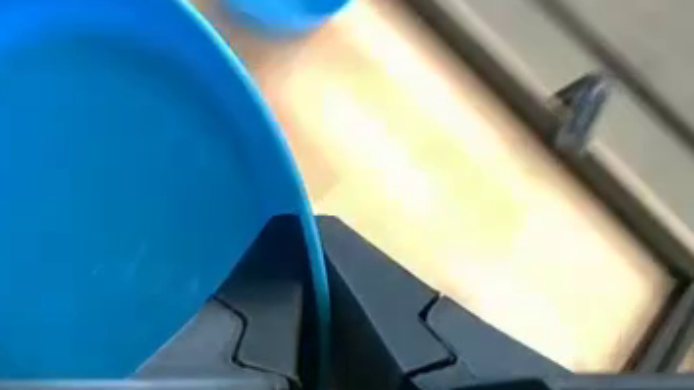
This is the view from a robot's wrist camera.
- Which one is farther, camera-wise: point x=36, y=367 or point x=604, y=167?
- point x=604, y=167
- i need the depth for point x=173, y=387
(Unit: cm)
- 3.6 cm
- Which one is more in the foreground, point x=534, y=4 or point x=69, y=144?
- point x=69, y=144
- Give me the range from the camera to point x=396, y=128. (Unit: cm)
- 47.8 cm
